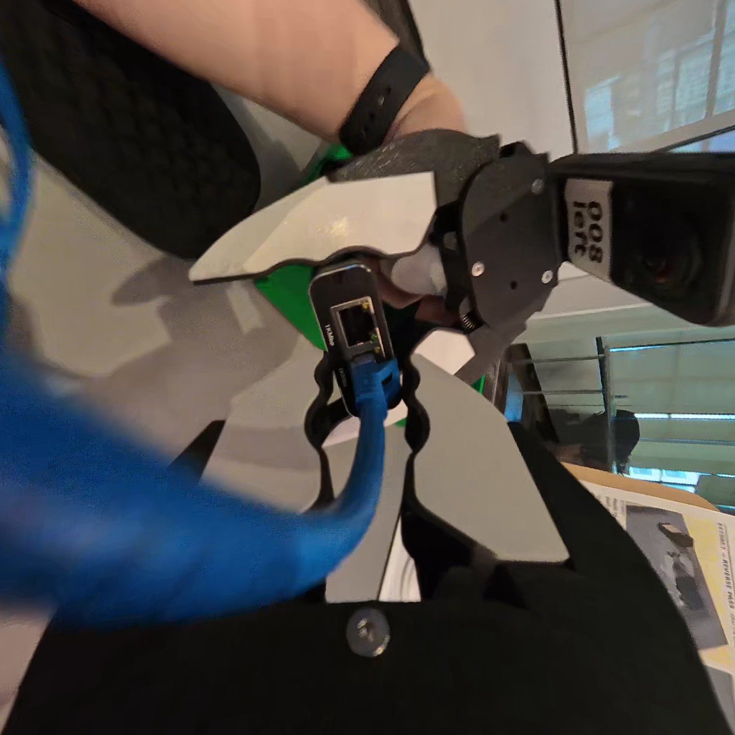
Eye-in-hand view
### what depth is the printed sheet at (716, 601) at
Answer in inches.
13.4 inches.

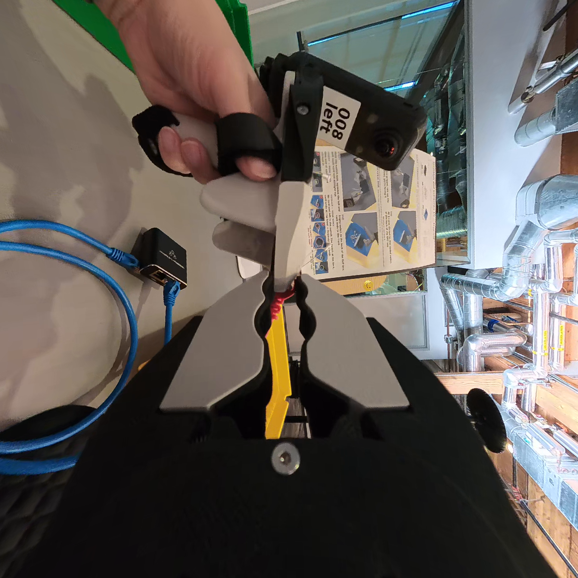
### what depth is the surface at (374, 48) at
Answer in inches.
145.5 inches.

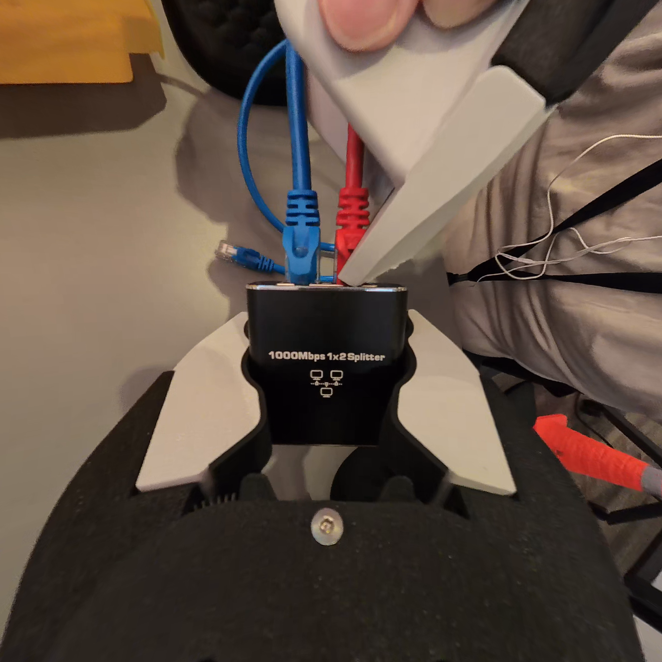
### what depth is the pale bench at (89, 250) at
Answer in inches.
6.7 inches.

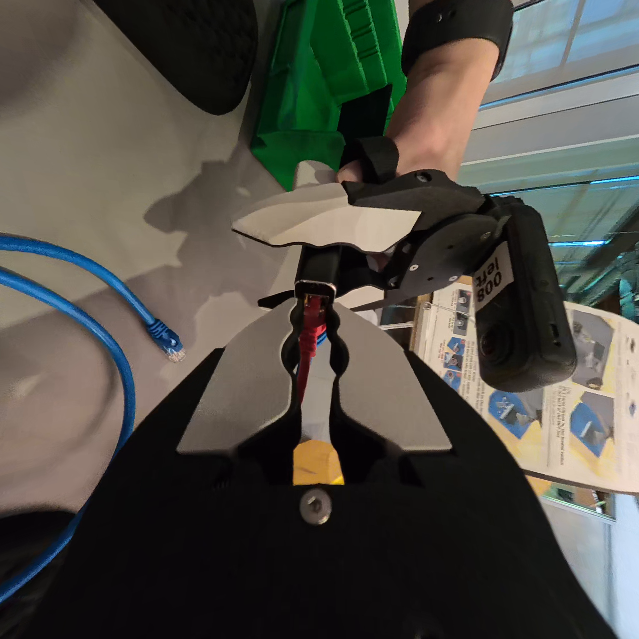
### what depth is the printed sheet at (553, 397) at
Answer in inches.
16.9 inches.

